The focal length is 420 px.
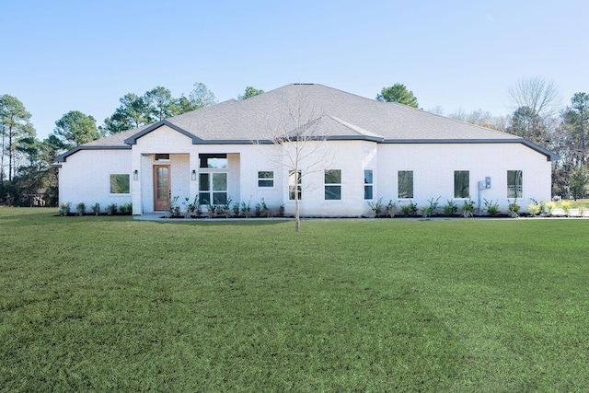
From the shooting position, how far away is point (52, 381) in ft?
11.3

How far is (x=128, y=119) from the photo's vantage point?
45375 millimetres

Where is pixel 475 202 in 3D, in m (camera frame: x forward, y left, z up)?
(20.14, -8.73, -0.27)

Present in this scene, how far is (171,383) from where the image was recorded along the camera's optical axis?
338 cm

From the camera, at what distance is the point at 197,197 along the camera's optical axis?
19734mm

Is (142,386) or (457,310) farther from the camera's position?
(457,310)

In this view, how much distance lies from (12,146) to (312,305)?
48726 mm

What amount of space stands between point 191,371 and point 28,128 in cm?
5060

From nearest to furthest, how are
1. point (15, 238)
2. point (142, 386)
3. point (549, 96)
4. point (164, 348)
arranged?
point (142, 386), point (164, 348), point (15, 238), point (549, 96)

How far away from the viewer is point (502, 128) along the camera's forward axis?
4669cm

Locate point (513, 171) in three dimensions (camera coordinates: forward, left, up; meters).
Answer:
(20.45, -10.76, 1.22)

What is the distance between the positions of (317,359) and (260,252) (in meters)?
5.64

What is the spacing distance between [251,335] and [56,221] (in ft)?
52.6

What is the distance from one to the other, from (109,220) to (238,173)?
627cm

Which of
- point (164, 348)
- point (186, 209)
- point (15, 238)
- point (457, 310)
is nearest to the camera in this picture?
point (164, 348)

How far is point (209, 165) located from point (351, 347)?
1728 centimetres

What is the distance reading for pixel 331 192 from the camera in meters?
18.7

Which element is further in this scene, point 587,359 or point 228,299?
point 228,299

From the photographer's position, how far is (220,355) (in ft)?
12.7

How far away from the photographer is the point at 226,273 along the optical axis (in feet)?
23.7

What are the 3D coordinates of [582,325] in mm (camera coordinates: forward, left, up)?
(4578, -3156, -1414)

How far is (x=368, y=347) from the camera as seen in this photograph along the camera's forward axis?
13.1 ft
